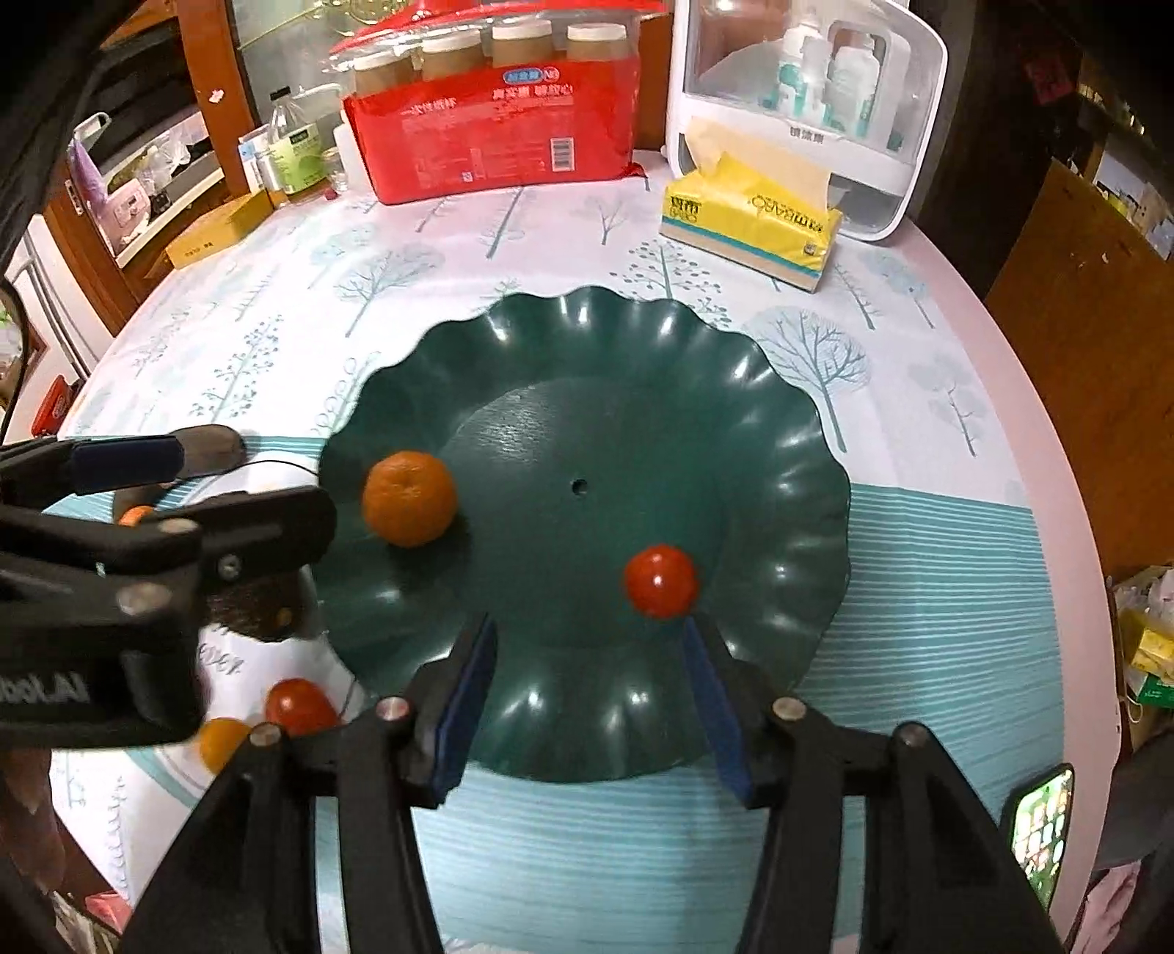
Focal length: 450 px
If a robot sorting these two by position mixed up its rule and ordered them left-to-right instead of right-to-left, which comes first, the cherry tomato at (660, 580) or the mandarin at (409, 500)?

the mandarin

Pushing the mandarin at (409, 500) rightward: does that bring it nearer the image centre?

yes

